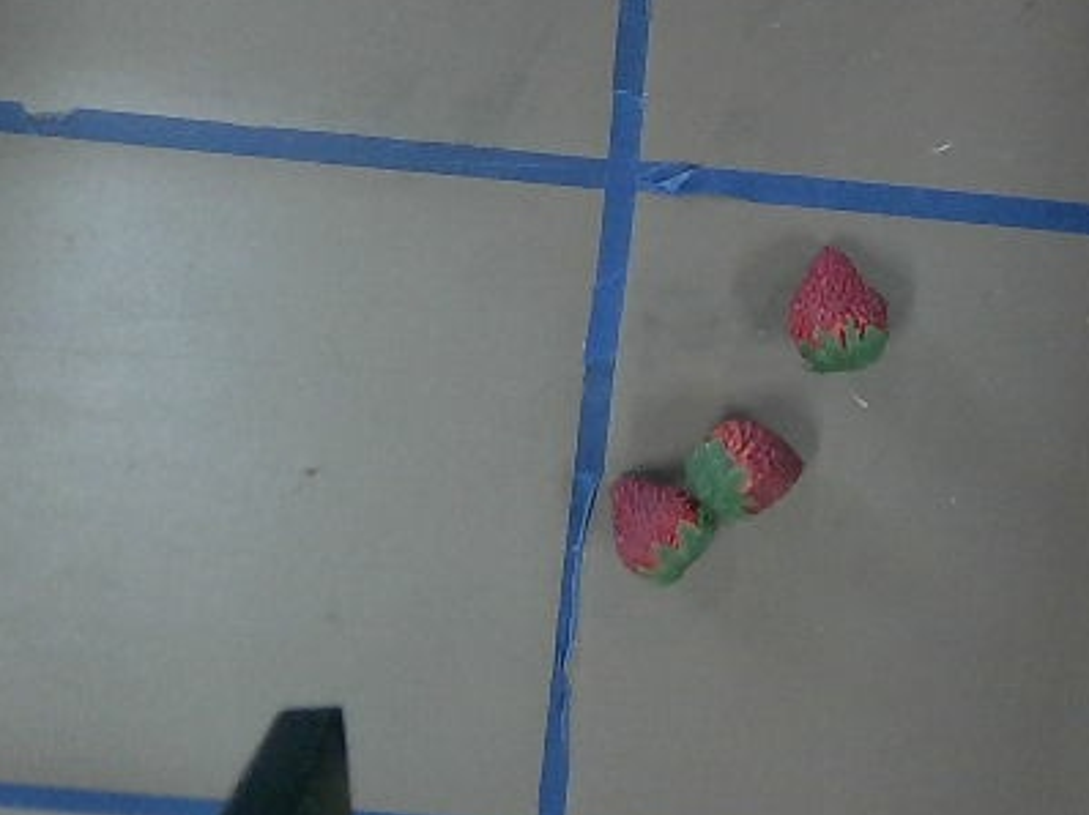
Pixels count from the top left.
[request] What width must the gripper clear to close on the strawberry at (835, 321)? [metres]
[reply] about 0.033 metres
